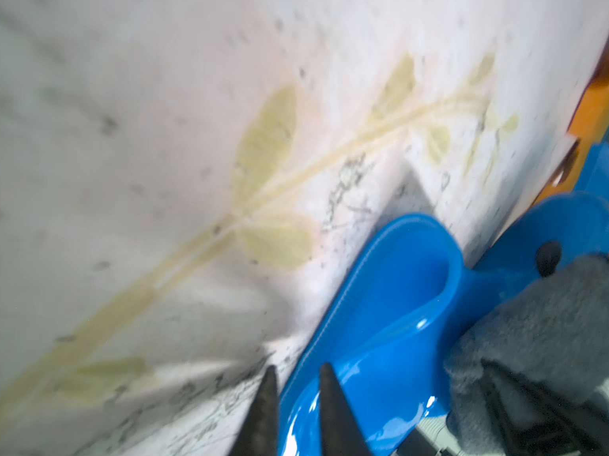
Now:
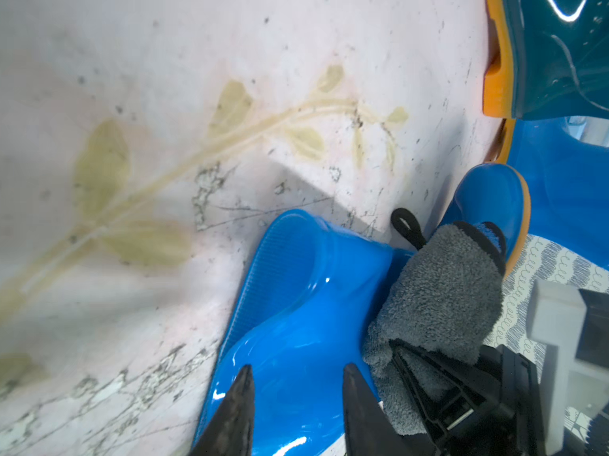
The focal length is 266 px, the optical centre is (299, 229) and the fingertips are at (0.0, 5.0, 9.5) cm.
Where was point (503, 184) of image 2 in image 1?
[593, 217]
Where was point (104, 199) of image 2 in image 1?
[257, 184]
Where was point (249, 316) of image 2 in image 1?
[337, 327]
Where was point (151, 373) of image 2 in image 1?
[241, 379]
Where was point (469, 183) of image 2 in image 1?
[552, 210]
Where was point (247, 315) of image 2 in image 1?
[335, 326]
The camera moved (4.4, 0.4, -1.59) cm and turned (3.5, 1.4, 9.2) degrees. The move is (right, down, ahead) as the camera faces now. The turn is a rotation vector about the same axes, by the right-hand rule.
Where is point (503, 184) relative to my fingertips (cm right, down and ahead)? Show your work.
In image 1: (593, 217)
Lens distortion: small
Corrected for the turn = (593, 217) rotated by (-3.5, -1.4, -9.2) degrees = (573, 188)
Shift in x = 573 - 503 = 70 px
Pixels from centre = 573 - 299 = 274 px
Depth = (focal length * move right - pixels from centre * move ahead) / shift = (266 * 4.4 - 274 * (-1.59)) / 70 = (1170.4 - (-435.66)) / 70 = 1606.06 / 70 = 22.9 cm
Right of the camera ≈ 17.6 cm
Down from the camera ≈ -3.6 cm
From the fingertips = (right, down, depth) - fingertips = (17.6, -3.6, 22.9) - (0.0, 5.0, 9.5) = (17.6, -8.6, 13.4) cm
Would the fingertips close on that exact spot? no
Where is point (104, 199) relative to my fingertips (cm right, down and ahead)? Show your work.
In image 1: (257, 184)
Lens distortion: small
Corrected for the turn = (257, 184) rotated by (-3.5, -1.4, -9.2) degrees = (245, 208)
Shift in x = 245 - 104 = 141 px
Pixels from centre = 245 - 299 = -54 px
Depth = (focal length * move right - pixels from centre * move ahead) / shift = (266 * 4.4 - (-54) * (-1.59)) / 141 = (1170.4 - 85.86) / 141 = 1084.54 / 141 = 7.7 cm
Right of the camera = (x - centre x) * depth / focal length = (104 - 299) * 7.7 / 266 = -5.6 cm
Down from the camera = (y - centre y) * depth / focal length = (199 - 229) * 7.7 / 266 = -0.9 cm
From the fingertips = (right, down, depth) - fingertips = (-5.6, -0.9, 7.7) - (0.0, 5.0, 9.5) = (-5.6, -5.9, -1.8) cm
Would the fingertips close on that exact spot? no
